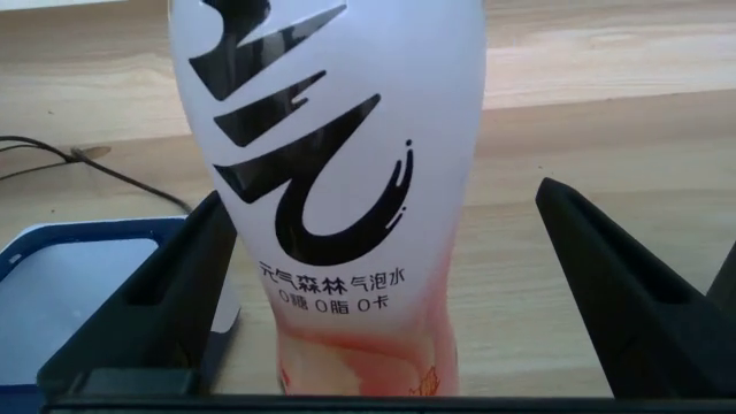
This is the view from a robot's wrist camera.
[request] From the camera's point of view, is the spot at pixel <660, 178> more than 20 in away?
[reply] no
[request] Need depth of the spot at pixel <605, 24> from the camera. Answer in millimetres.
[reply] Close to 426 mm.
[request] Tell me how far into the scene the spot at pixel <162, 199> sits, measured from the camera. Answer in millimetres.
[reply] 350 mm, roughly.
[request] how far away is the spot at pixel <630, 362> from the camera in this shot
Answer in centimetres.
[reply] Approximately 7.8 cm.
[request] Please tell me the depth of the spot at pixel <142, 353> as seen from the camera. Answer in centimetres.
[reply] Looks like 6.4 cm.
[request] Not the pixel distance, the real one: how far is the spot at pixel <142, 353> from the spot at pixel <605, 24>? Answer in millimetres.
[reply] Best guess: 535 mm.
